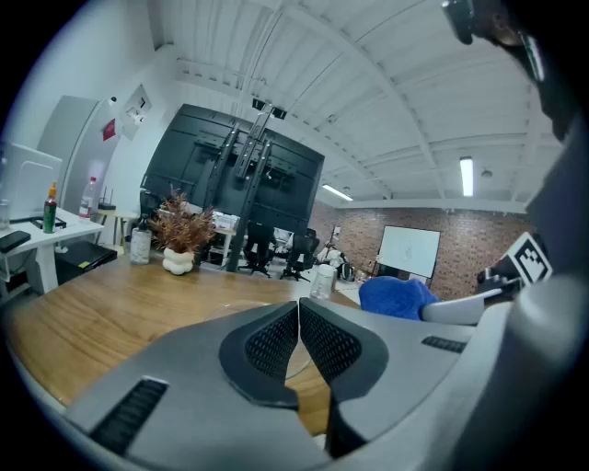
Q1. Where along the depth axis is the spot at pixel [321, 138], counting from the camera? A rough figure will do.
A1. It's 237 centimetres away.

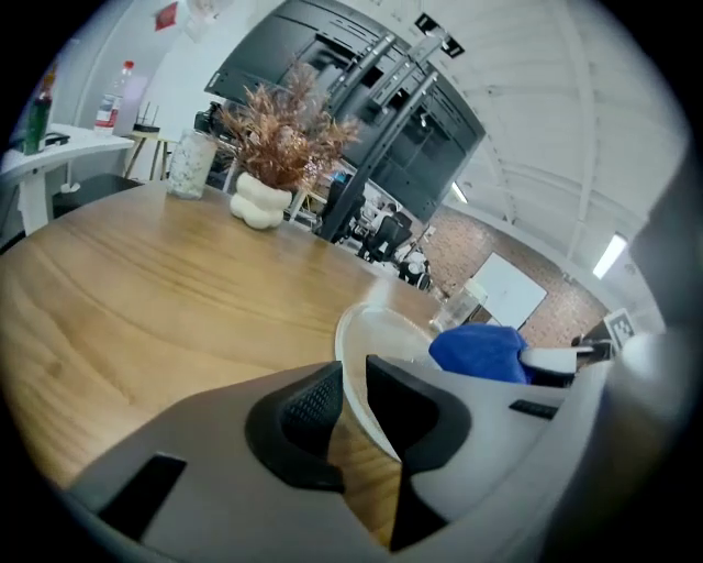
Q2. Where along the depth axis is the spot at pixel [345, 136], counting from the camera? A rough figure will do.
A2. It's 23 centimetres away.

